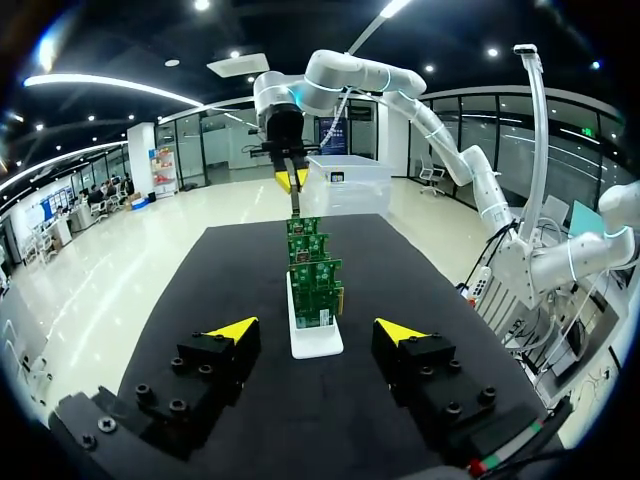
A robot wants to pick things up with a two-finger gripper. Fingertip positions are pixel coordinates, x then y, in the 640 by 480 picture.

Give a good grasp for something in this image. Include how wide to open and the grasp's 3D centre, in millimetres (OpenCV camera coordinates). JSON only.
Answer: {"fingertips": [[285, 280], [345, 271]], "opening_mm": 78, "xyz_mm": [-7, 41, 264]}

